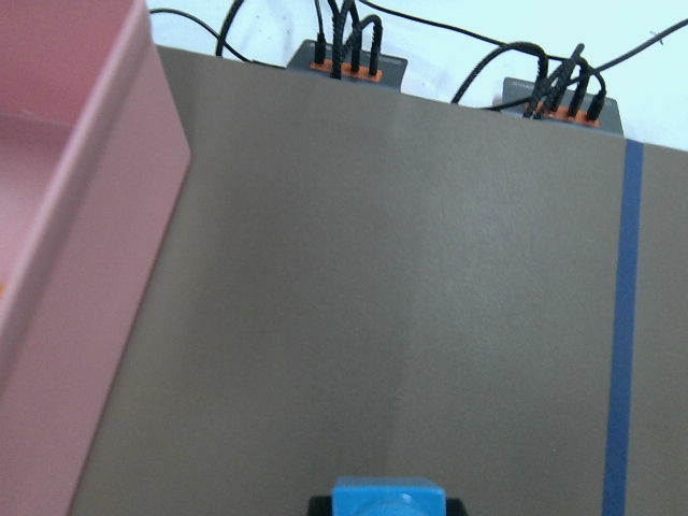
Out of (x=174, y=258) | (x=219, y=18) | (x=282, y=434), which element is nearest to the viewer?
(x=282, y=434)

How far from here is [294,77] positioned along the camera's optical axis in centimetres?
30.6

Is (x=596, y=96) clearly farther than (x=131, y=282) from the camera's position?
Yes

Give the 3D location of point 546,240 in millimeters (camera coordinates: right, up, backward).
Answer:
(108, 9, -268)

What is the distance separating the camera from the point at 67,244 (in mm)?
172

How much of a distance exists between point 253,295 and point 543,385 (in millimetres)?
150

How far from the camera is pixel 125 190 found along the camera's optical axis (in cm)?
20.6

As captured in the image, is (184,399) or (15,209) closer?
(184,399)

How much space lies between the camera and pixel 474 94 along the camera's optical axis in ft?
1.429

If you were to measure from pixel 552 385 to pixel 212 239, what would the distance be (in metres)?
0.187

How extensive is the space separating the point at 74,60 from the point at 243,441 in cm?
19.9

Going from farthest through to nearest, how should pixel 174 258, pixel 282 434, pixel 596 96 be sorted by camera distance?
pixel 596 96 > pixel 174 258 > pixel 282 434

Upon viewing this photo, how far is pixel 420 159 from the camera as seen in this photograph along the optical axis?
286 mm

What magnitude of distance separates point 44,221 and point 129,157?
0.056 meters

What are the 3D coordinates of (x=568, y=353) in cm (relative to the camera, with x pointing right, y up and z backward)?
(11.0, -4.8, -24.5)

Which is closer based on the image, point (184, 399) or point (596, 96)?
point (184, 399)

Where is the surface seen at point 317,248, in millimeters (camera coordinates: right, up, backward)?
(-15, 4, -265)

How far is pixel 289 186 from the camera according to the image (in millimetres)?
278

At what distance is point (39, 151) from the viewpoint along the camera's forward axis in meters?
0.284

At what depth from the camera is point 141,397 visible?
0.771 feet

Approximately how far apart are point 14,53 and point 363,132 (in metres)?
0.183

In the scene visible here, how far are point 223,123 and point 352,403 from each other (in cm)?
17.6

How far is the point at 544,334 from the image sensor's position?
0.816 feet
